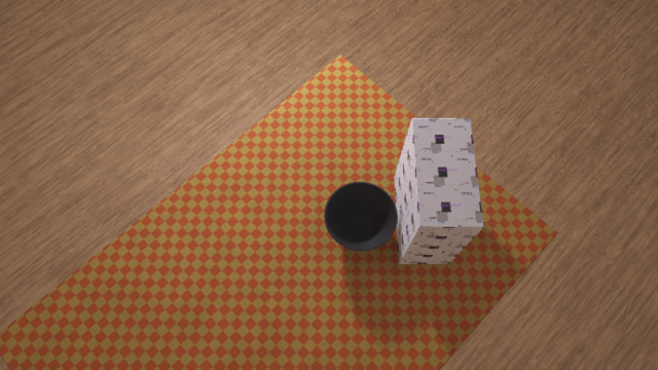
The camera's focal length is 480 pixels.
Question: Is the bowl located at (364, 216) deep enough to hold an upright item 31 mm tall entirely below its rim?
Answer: yes

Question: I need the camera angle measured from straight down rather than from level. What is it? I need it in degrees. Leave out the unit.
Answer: 23

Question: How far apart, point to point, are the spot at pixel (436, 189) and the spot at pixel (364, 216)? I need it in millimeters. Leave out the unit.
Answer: 265

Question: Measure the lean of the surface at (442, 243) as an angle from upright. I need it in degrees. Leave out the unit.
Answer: 0

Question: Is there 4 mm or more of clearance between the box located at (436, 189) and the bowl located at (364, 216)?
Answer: yes

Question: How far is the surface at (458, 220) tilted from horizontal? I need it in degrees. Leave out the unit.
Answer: 0

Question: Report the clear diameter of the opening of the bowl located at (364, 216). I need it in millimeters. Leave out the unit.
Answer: 139

